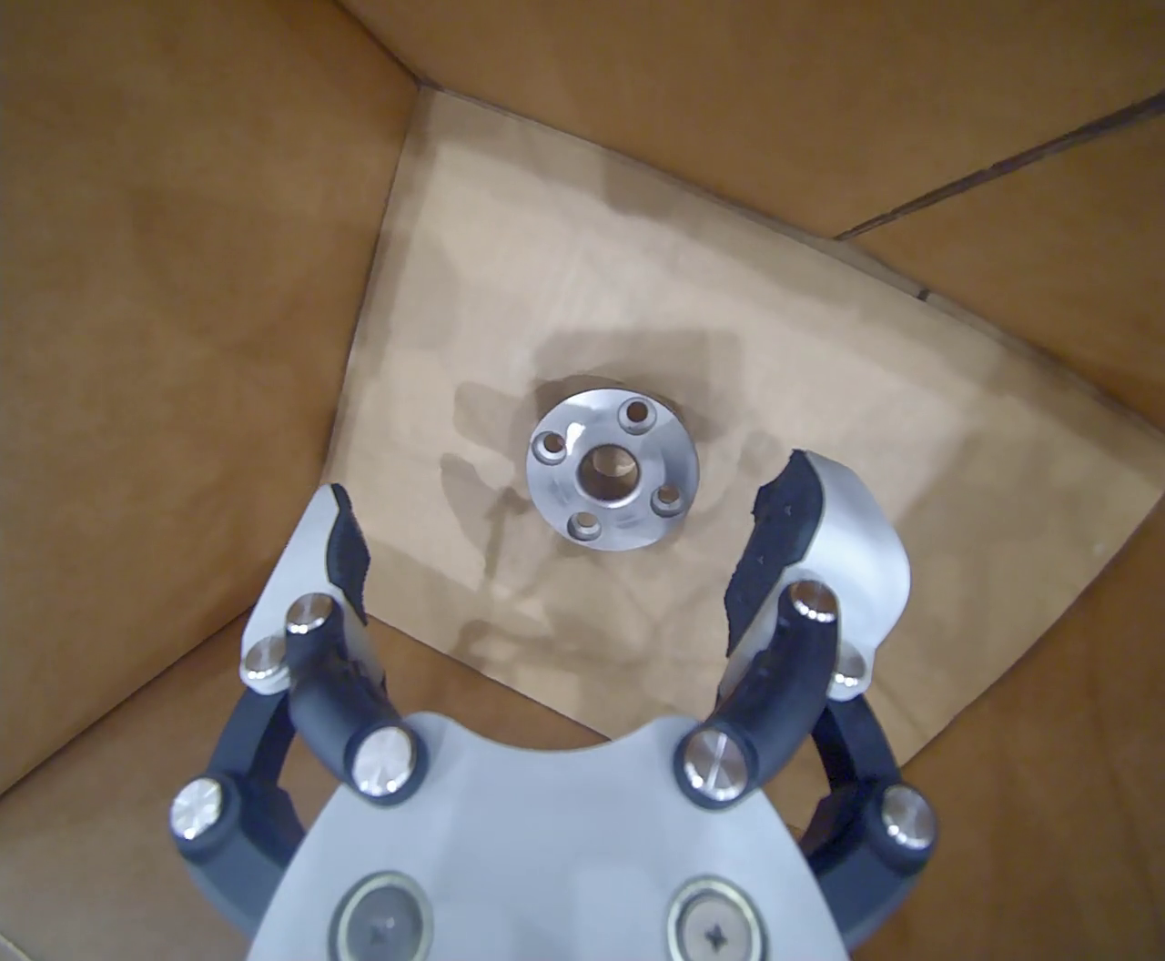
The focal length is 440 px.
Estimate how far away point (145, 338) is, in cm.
9.9
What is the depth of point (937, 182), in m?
0.07
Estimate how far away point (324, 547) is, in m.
0.09
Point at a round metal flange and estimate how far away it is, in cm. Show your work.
Pixel: (612, 469)
Opposite edges: (527, 469), (698, 469)
Span in pixels = 698 - 527 = 171 px
True span ≈ 5.7 cm
Depth = focal length * true span / span in pixels = 440 * 5.7 / 171 = 14.7 cm
